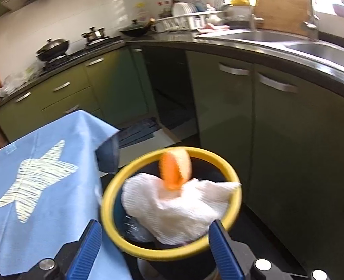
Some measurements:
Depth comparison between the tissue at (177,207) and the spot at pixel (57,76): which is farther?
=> The spot at pixel (57,76) sits farther back.
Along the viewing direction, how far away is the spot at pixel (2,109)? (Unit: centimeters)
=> Maybe 125.4 cm.
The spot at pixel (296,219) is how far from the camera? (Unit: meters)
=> 0.595 m from the camera.
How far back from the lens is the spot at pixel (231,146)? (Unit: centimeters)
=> The camera is 87.2 cm from the spot at pixel (231,146).
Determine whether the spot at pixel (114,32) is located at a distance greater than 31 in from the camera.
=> yes
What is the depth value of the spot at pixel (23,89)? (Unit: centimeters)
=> Maybe 129.9 cm.
